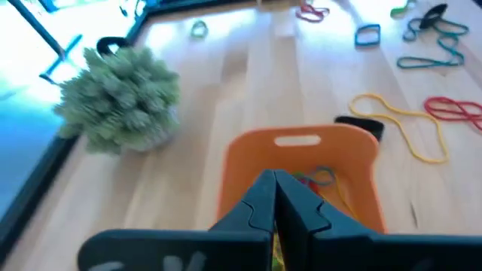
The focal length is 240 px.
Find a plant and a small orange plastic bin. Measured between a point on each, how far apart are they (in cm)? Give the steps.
Plant: pixel (116, 108), depth ~ 27.9 cm
Small orange plastic bin: pixel (345, 150), depth ~ 25.4 cm
Gap in the image plane ~ 25.7 cm
Depth gap = 27.9 - 25.4 = 2.5 cm
Straight-line distance = sqrt(gap in the image plane**2 + depth gap**2) = sqrt(25.7**2 + 2.5**2) = 25.8 cm
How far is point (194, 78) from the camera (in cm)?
46.4
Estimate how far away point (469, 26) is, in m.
0.41
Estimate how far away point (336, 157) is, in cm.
26.8
